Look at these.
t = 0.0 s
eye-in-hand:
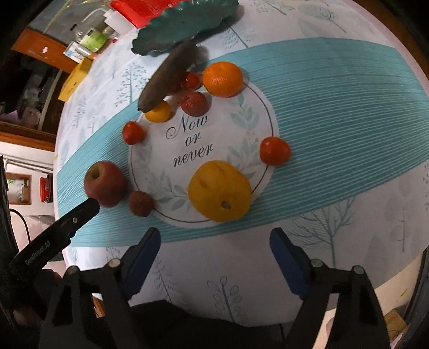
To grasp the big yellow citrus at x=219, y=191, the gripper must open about 54mm.
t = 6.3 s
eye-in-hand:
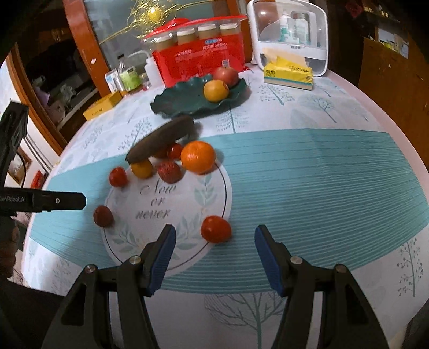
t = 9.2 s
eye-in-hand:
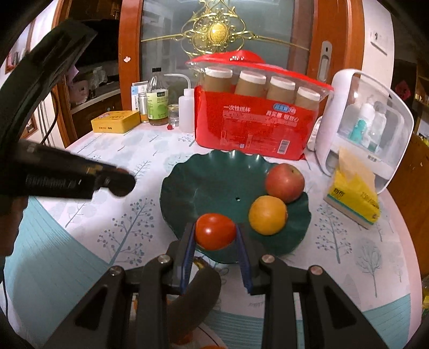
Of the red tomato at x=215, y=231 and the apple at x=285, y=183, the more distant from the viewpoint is the apple.
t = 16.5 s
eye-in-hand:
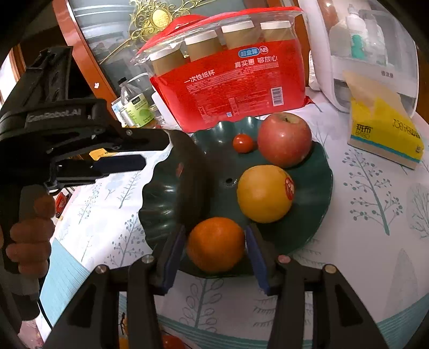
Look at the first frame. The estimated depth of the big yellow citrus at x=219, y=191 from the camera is 123mm.
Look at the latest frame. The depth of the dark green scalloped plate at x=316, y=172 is 155mm.
